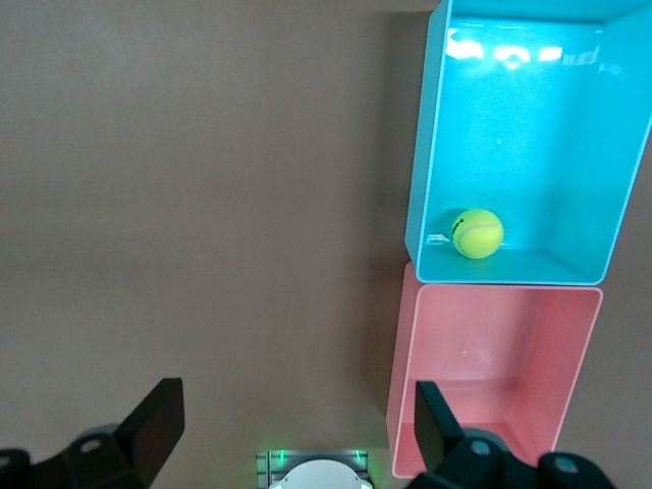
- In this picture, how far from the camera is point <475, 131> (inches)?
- 20.5 in from the camera.
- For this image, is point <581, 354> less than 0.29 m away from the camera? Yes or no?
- No
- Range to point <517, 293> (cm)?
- I'd estimate 60.4 cm.
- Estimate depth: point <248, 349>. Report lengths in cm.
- Its depth is about 61.1 cm.
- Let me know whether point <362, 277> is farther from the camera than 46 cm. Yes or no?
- Yes
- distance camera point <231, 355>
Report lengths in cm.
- 61.3 cm, roughly.
